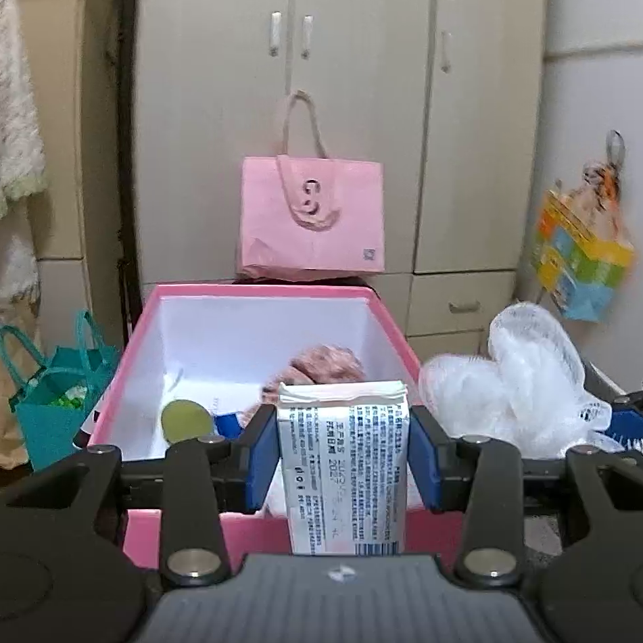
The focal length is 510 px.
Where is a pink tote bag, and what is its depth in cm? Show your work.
Location: (311, 215)
Edge pixels: (242, 185), (382, 185)
Size in pixels = 382 - 242 = 140 px
True size ≈ 31.0 cm
Depth = focal length · true size / size in pixels = 510 · 31.0 / 140 = 112.9 cm
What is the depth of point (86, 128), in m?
1.112
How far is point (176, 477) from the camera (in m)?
0.088
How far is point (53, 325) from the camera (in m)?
1.240
